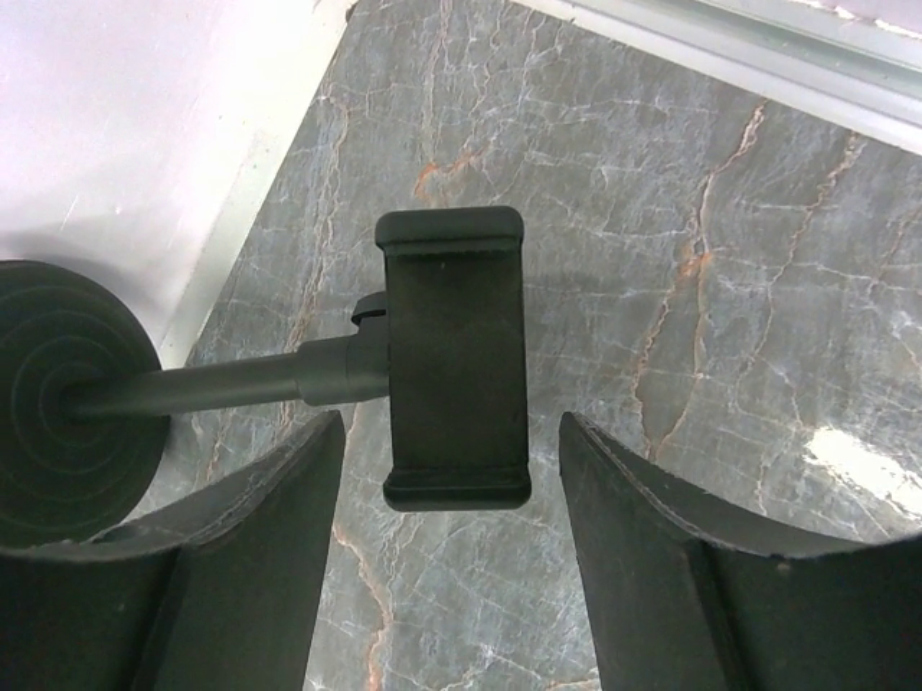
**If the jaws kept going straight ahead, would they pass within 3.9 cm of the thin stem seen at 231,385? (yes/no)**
No

